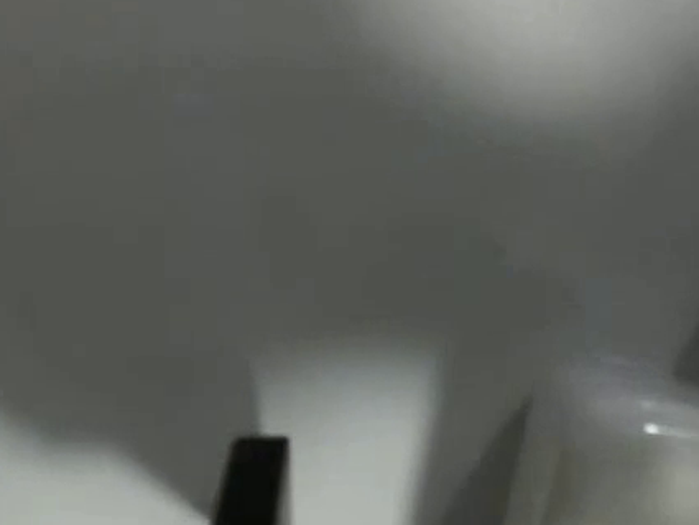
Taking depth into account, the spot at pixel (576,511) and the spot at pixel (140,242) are 0.068 m apart.
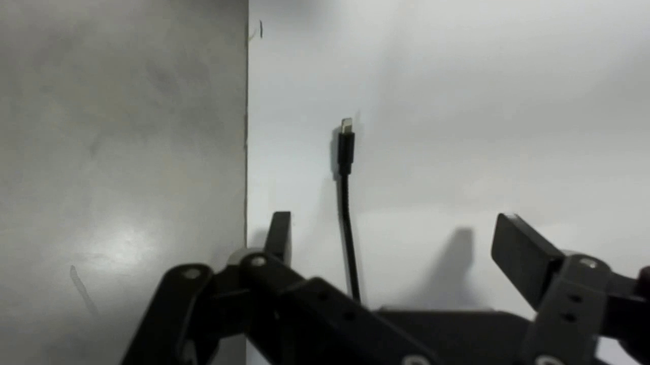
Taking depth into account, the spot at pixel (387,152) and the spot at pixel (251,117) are 0.068 m apart.
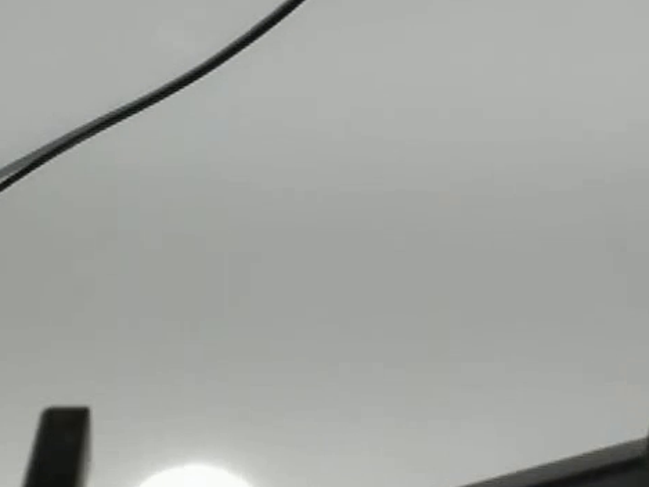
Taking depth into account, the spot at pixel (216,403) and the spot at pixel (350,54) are 0.188 m apart.
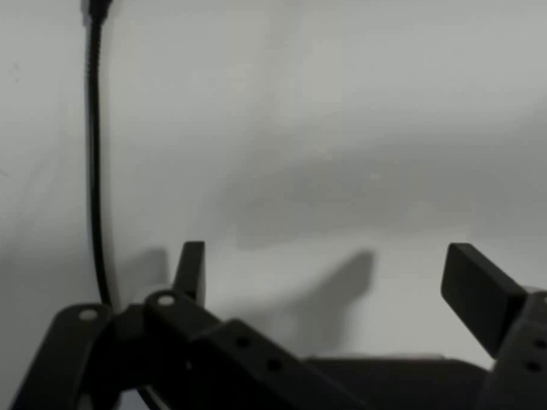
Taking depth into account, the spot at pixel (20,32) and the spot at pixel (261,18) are 0.085 m apart.
